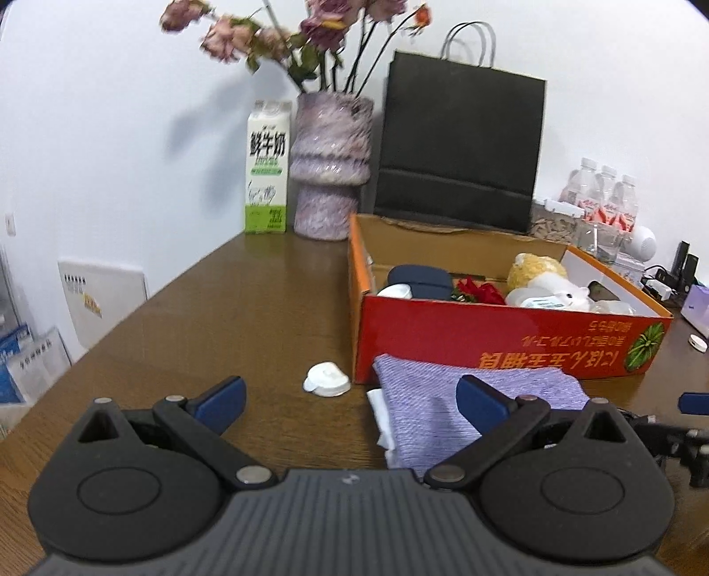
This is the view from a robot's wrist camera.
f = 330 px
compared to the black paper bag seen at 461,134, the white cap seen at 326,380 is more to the left in this shot.
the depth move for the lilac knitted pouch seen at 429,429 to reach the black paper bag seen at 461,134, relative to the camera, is farther
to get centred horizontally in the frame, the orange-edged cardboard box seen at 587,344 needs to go left.
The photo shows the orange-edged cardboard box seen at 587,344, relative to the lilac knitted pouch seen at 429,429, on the right.
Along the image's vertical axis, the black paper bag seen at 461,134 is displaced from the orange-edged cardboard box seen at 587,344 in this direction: up.
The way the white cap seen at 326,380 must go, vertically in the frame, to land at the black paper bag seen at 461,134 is up.
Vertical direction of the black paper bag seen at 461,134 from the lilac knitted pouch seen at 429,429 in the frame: up
